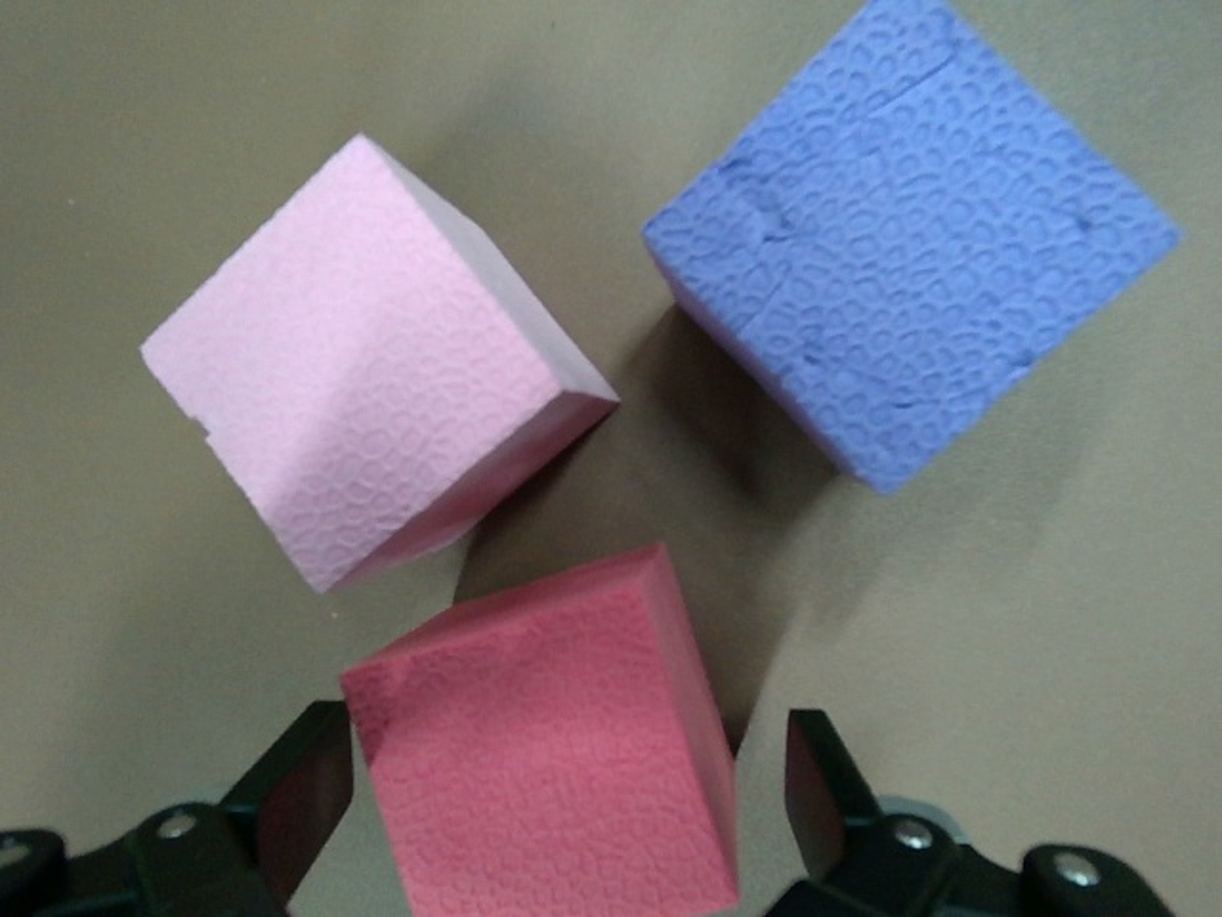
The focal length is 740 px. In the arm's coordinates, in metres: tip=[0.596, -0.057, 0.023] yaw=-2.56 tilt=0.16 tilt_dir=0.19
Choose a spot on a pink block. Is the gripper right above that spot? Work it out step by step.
Pink block: pixel (541, 734)
Where the gripper would land: (570, 746)
Offset right in the picture ~ 0.002 m
Offset up in the picture ~ 0.016 m
Picture right, in the arm's axes = (cos(yaw), sin(yaw)) = (cos(-2.56), sin(-2.56)) = (-0.836, -0.549)
Picture up, in the arm's axes = (-sin(yaw), cos(yaw)) = (0.549, -0.836)
Move = offset right * picture right + offset up * picture up = 0.002 * (-0.836, -0.549) + 0.016 * (0.549, -0.836) = (0.007, -0.014) m
New position = tip + move = (0.596, -0.057) + (0.007, -0.014) = (0.603, -0.071) m
Length of the move = sqrt(0.007**2 + (-0.014)**2) = 0.016 m
Lined up (within 0.02 m)? 0.016 < 0.02, so yes
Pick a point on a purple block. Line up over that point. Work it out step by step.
Purple block: pixel (909, 228)
Where the gripper would land: (570, 746)
Offset right in the picture ~ 0.065 m
Offset up in the picture ~ 0.101 m
Picture right, in the arm's axes = (cos(yaw), sin(yaw)) = (cos(-2.56), sin(-2.56)) = (-0.836, -0.549)
Picture up, in the arm's axes = (-sin(yaw), cos(yaw)) = (0.549, -0.836)
Move = offset right * picture right + offset up * picture up = 0.065 * (-0.836, -0.549) + 0.101 * (0.549, -0.836) = (0.001, -0.120) m
New position = tip + move = (0.596, -0.057) + (0.001, -0.120) = (0.597, -0.177) m
Length of the move = sqrt(0.001**2 + (-0.120)**2) = 0.120 m
Already lined up (within 0.02 m)? 0.120 >= 0.02, so no
